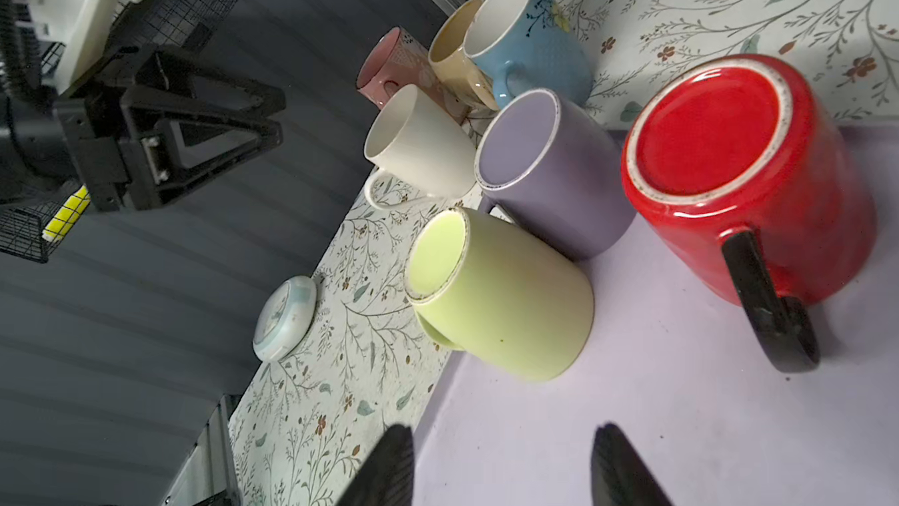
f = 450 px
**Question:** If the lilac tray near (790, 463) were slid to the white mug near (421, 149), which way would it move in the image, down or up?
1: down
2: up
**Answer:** 2: up

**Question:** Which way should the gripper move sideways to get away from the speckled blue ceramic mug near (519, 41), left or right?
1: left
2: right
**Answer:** 1: left

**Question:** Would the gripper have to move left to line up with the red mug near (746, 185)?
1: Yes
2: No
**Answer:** 2: No

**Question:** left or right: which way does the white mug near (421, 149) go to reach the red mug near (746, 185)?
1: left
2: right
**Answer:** 2: right

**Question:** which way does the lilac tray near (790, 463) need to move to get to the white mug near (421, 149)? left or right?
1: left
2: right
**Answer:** 1: left

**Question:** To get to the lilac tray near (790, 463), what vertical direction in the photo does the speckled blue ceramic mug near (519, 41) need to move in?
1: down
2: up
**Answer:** 1: down

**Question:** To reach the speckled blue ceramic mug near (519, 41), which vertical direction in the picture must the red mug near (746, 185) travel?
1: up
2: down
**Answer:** 1: up

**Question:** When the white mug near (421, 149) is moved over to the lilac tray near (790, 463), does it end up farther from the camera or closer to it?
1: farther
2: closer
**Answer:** 2: closer

